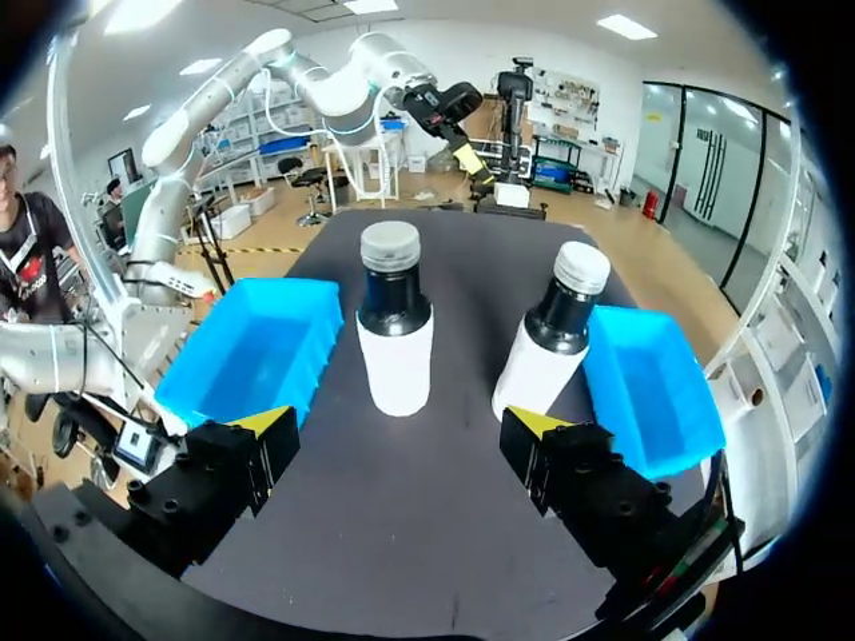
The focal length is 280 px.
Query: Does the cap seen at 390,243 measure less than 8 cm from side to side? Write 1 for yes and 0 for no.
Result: 1
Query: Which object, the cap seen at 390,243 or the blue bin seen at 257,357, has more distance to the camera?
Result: That would be the blue bin.
